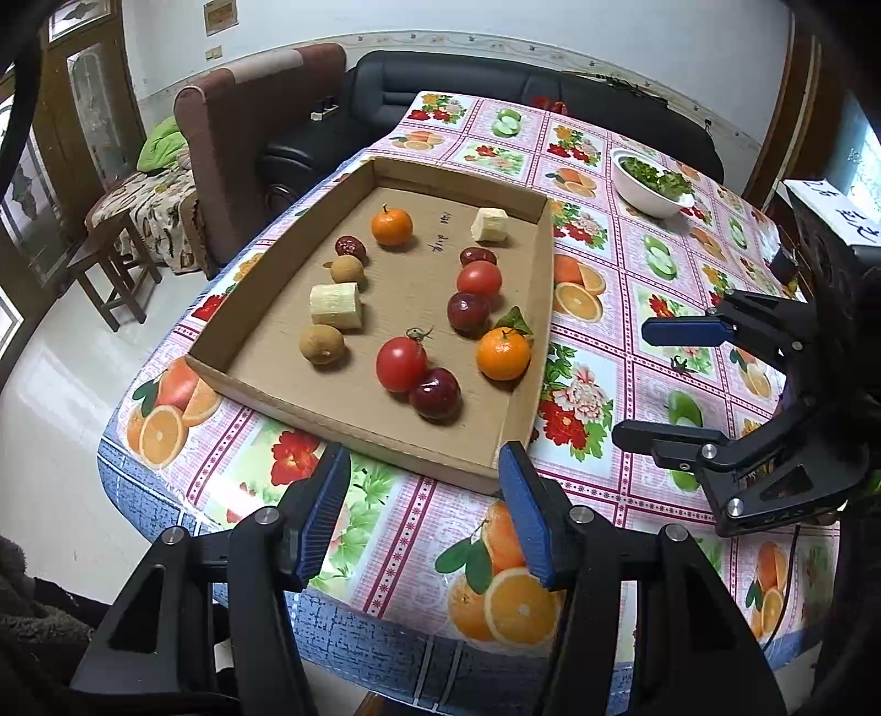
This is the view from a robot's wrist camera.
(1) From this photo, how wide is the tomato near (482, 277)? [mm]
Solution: 33 millimetres.
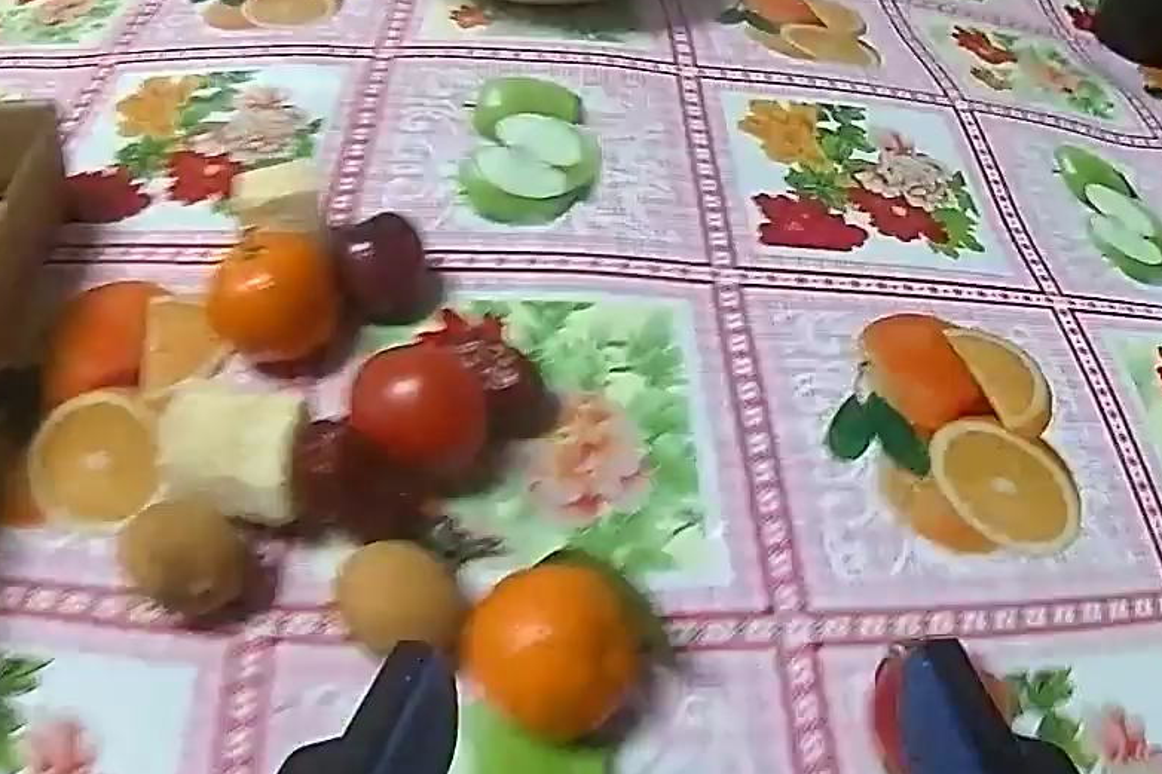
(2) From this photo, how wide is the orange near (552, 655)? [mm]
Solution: 34 millimetres.
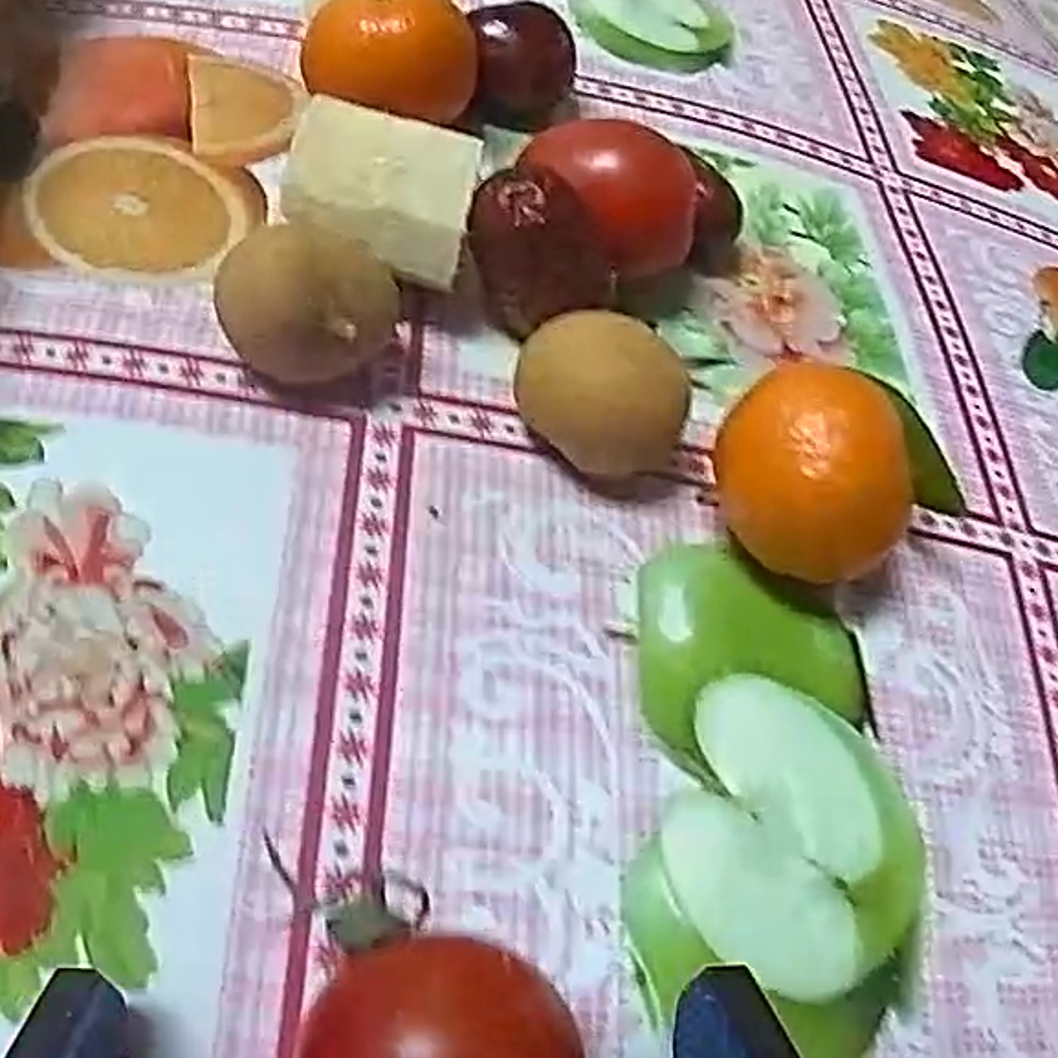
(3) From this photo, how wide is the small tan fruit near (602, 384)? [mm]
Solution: 28 millimetres.
